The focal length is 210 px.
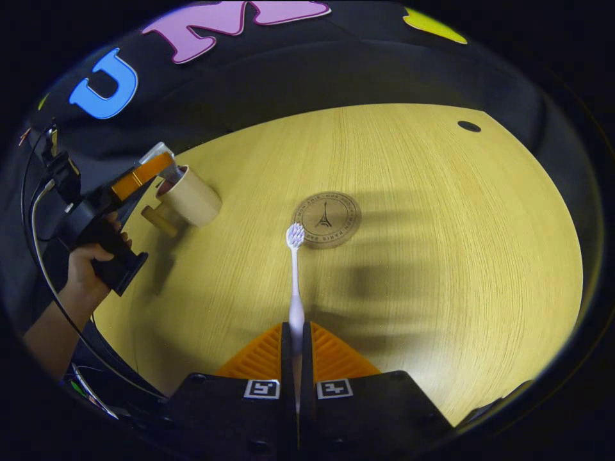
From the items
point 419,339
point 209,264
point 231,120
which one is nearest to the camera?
point 419,339

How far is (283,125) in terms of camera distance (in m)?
0.45

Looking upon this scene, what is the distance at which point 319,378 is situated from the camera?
70mm

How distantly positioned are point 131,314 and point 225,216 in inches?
12.09

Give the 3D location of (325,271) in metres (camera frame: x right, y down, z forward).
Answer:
(0.019, 0.050, 0.218)

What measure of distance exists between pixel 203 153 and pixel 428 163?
568 mm

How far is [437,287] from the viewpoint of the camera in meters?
0.17

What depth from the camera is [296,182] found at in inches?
12.26

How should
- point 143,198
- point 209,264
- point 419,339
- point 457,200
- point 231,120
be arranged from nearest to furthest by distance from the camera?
1. point 419,339
2. point 457,200
3. point 209,264
4. point 231,120
5. point 143,198

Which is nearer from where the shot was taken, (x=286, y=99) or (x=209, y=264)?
(x=209, y=264)

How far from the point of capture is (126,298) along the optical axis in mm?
289

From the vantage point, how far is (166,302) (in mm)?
253

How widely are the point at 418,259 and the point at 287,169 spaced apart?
0.842ft

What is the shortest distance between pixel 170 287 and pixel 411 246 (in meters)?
0.35

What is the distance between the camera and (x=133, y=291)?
293 mm

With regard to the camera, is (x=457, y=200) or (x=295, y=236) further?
(x=457, y=200)

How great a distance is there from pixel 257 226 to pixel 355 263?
14.7 cm

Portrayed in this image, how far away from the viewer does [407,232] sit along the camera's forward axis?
8.44 inches

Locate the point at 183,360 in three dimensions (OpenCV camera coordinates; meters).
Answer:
(-0.165, 0.204, 0.189)

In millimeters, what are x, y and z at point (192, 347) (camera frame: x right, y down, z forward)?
(-149, 177, 199)

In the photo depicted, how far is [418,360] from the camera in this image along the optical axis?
13.5 cm

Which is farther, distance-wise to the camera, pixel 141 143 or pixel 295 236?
pixel 141 143

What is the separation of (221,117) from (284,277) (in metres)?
0.51
